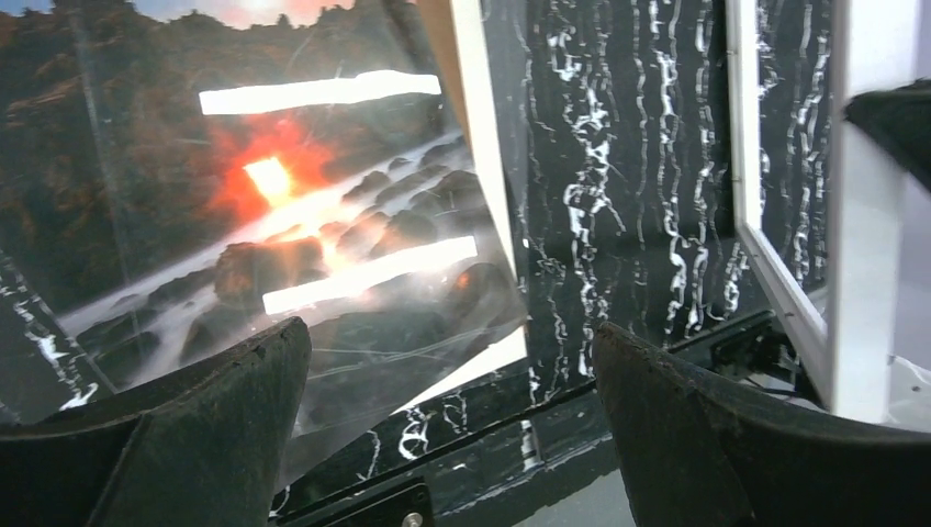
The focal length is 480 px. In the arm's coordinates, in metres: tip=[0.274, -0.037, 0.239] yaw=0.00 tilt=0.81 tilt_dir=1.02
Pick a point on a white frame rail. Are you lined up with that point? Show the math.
White frame rail: pixel (867, 37)
Where the gripper would land, going straight down: (305, 234)
Error right in the image ≈ 0.220 m
Error up in the image ≈ 0.109 m
Image right, in the arm's axes = (cos(yaw), sin(yaw)) = (cos(0.00), sin(0.00)) = (1.000, 0.000)
Image up, in the arm's axes = (-sin(yaw), cos(yaw)) = (0.000, 1.000)
Move = error right · image right + error up · image up = 0.220 · (1.000, 0.000) + 0.109 · (0.000, 1.000) = (0.220, 0.109) m
New position = tip + move = (0.274, -0.037) + (0.220, 0.109) = (0.494, 0.072) m
Distance to move = √(0.220² + 0.109²) = 0.246 m
Lined up (within 0.02 m)? 0.246 ≥ 0.02, so no
